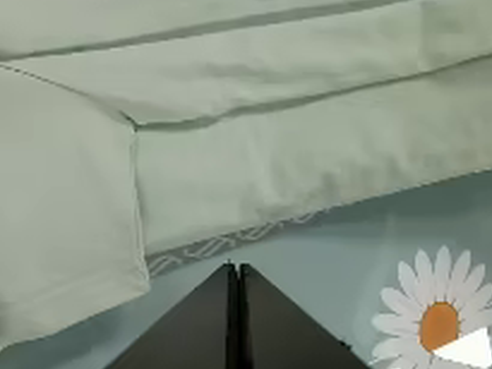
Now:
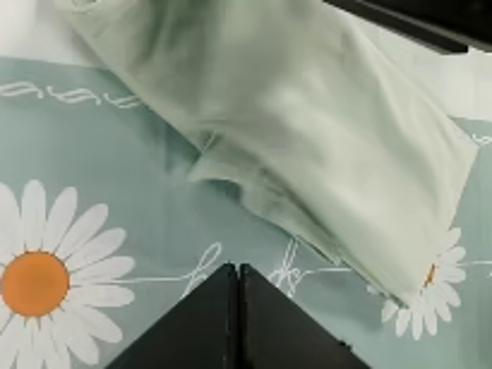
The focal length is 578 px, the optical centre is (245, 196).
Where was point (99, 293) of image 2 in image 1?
out of view
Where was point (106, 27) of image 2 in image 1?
out of view
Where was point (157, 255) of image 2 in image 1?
out of view
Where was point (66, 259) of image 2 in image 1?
out of view
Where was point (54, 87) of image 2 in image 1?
out of view
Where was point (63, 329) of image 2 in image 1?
out of view
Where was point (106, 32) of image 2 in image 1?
out of view
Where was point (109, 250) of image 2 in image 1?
out of view
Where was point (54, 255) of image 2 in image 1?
out of view
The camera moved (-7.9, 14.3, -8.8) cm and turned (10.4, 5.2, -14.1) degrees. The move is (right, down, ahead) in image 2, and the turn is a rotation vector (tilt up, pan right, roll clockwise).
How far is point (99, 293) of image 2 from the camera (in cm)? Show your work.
In image 1: out of view, so can't triangulate
Depth ~ 34.8 cm
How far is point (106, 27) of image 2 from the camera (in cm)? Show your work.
In image 1: out of view, so can't triangulate
Depth ~ 36.1 cm
